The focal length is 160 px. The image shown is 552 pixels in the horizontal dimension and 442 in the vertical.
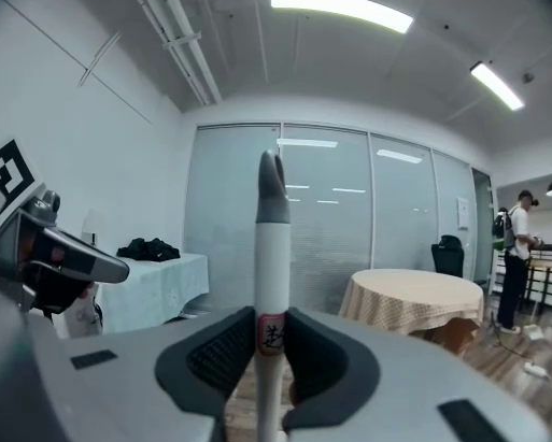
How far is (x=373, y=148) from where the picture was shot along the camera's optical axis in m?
1.760

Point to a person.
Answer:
[515, 261]

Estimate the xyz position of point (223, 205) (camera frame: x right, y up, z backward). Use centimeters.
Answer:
(-58.5, 16.9, -174.8)

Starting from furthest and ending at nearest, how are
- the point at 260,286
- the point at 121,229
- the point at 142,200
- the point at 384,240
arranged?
the point at 384,240, the point at 142,200, the point at 121,229, the point at 260,286

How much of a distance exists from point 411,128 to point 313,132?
152.1cm

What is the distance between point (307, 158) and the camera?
1767 mm

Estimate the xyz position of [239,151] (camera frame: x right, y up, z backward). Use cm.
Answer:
(-42.4, 82.0, -179.5)

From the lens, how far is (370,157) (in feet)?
5.744

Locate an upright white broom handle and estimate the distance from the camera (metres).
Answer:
[271,272], 0.093 metres

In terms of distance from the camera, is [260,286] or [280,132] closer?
[260,286]

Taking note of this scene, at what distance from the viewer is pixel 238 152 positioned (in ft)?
5.885

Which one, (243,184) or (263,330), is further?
(243,184)

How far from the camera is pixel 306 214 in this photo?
1720mm

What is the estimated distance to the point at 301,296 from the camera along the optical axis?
165.6 centimetres

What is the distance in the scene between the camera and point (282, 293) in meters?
0.094

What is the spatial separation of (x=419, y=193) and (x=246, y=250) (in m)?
2.275

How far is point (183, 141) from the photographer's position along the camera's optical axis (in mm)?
1792

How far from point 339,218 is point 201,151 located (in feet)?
5.915

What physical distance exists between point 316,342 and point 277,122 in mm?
2113
